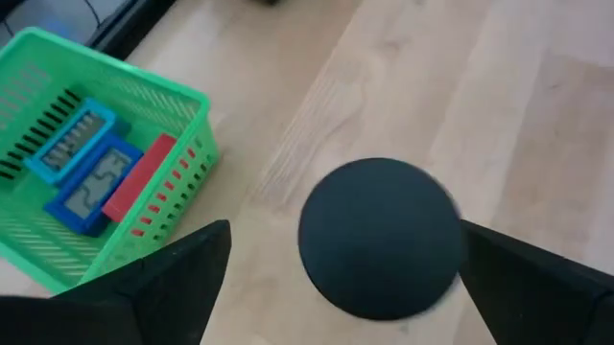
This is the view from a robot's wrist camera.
further back: the spot at pixel (314, 57) or the spot at pixel (136, 328): the spot at pixel (314, 57)
the spot at pixel (218, 138)/the spot at pixel (266, 269) farther from lens: the spot at pixel (218, 138)
depth of the spot at pixel (71, 72): 0.215 metres
the spot at pixel (44, 176) depth estimate: 0.201 metres
direct distance the spot at pixel (218, 138)–the spot at pixel (71, 72): 0.112 metres
the spot at pixel (59, 164) observed depth: 0.207 metres
